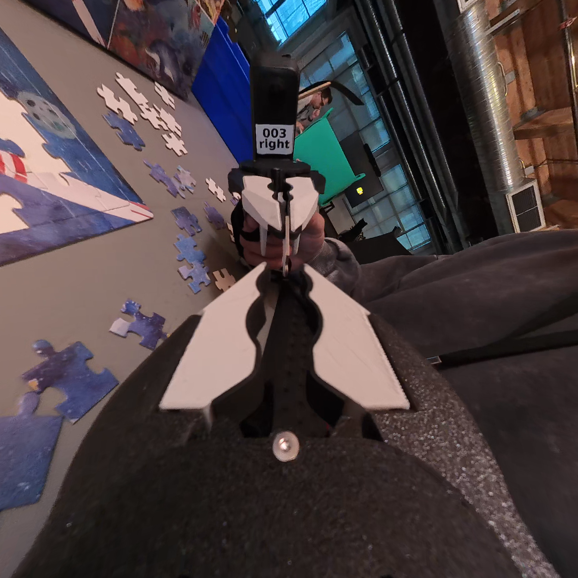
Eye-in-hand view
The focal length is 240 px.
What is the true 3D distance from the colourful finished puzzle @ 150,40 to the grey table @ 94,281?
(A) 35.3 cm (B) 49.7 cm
(A)
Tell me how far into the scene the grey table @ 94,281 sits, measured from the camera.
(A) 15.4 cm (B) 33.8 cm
(A)
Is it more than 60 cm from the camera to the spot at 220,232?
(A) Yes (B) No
(B)
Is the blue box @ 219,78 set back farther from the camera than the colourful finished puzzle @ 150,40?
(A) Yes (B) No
(A)
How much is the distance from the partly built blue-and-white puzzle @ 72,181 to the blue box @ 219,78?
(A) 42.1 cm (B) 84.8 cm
(A)
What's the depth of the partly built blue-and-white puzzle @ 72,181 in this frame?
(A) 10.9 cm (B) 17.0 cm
(B)
